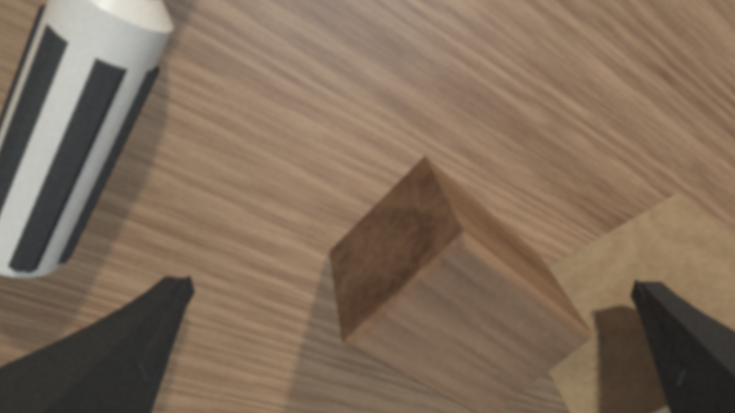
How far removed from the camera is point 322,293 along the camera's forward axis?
134 mm

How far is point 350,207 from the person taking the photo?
0.122 m

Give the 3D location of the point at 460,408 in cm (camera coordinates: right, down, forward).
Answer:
(2.9, 6.4, 16.6)

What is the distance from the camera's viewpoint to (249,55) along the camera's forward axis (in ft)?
0.338

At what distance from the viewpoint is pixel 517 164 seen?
0.123 meters

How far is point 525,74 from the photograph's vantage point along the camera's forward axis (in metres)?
0.112

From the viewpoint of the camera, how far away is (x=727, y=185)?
135 millimetres

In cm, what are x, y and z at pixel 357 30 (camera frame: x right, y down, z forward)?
(-0.2, -3.2, 10.3)

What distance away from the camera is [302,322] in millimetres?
138

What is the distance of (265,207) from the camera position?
4.71 inches
